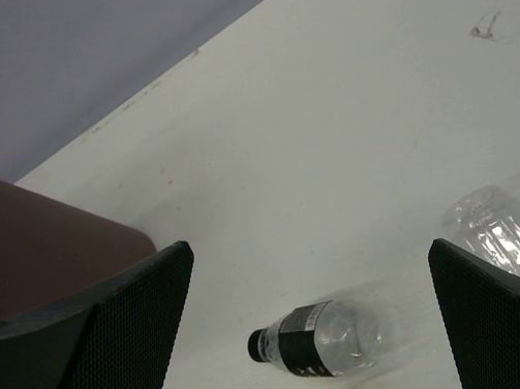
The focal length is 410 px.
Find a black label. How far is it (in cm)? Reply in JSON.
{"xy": [300, 356], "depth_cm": 33.6}
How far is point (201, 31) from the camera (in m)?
0.644
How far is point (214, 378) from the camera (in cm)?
43.7
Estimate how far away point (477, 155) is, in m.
0.380
